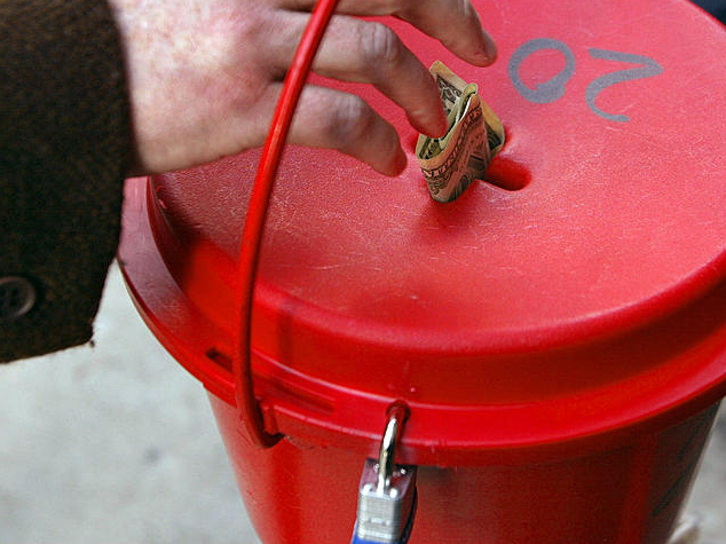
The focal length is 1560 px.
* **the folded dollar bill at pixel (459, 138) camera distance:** 58 cm
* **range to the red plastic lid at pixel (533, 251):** 57 cm
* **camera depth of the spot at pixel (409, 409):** 54 cm
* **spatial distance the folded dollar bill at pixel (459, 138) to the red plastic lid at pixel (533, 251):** 5 cm
